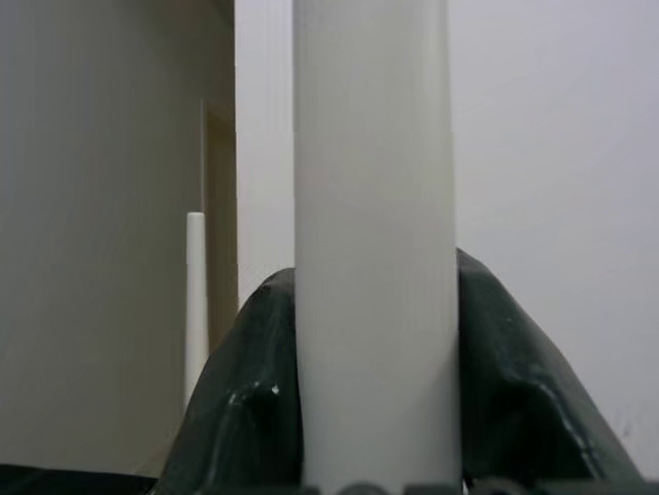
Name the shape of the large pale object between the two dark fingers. A long, upright cylinder
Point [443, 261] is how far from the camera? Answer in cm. 6.3 cm.
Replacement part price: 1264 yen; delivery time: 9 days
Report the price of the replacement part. The replacement part costs 1264 yen.
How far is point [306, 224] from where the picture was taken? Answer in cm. 6.7 cm.
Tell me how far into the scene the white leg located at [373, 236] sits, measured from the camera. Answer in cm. 6.1 cm.
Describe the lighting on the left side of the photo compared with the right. The left side is dimmer and more shadowed than the right.
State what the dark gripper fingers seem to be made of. They seem to be made of a smooth, slightly shiny rubber or soft plastic.
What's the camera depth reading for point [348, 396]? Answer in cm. 6.2 cm.
